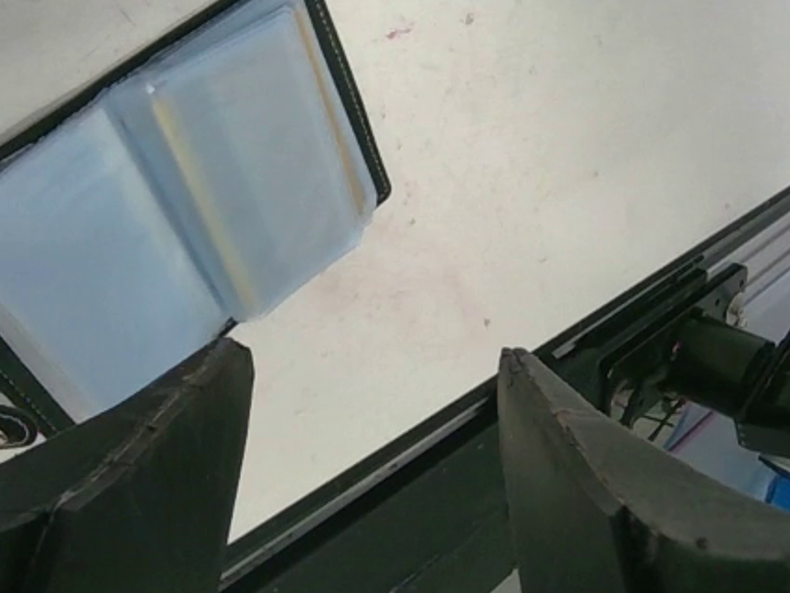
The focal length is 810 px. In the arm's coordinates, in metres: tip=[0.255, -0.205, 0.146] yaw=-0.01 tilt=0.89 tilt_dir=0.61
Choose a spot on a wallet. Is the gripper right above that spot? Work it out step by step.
Wallet: at (101, 234)
Spot straight below the gripper: (65, 195)
Gap right in the picture ≈ 0.009 m
Gap up in the picture ≈ -0.014 m
Picture right, in the arm's axes = (cos(yaw), sin(yaw)) = (cos(-0.01), sin(-0.01)) = (1.000, -0.010)
Picture up, in the arm's axes = (-sin(yaw), cos(yaw)) = (0.010, 1.000)
Move = gap right * picture right + gap up * picture up = 0.009 * (1.000, -0.010) + (-0.014) * (0.010, 1.000) = (0.009, -0.014) m
Goal = tip + move = (0.255, -0.205) + (0.009, -0.014) = (0.264, -0.219) m
Length of the move = sqrt(0.009^2 + (-0.014)^2) = 0.017 m
Lined up (within 0.02 m)? 0.017 < 0.02, so yes
